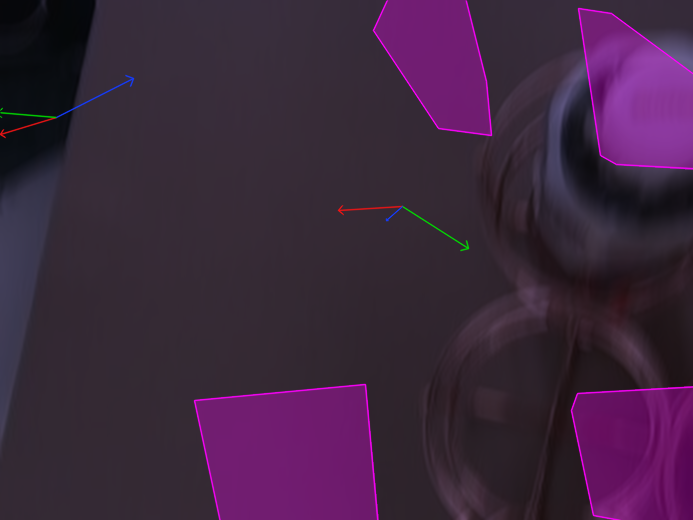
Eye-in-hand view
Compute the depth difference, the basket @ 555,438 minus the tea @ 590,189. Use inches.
Taking the tea @ 590,189 as the reference, the basket @ 555,438 is farther away by 6.7 in.
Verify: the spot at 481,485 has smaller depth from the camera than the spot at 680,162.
No
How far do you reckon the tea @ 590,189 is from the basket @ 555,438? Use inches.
From the tea @ 590,189 to the basket @ 555,438 it is 7.9 in.
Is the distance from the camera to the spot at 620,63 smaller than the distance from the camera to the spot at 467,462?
Yes
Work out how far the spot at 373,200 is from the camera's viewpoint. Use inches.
The estimated depth of the spot at 373,200 from the camera is 20.0 in.
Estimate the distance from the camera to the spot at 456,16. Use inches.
The spot at 456,16 lies at roughly 20.1 in from the camera.
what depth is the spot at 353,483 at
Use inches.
The range from the camera to the spot at 353,483 is 19.3 in.
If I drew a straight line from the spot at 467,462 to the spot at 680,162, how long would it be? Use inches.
A straight line from the spot at 467,462 to the spot at 680,162 would be 9.6 in long.
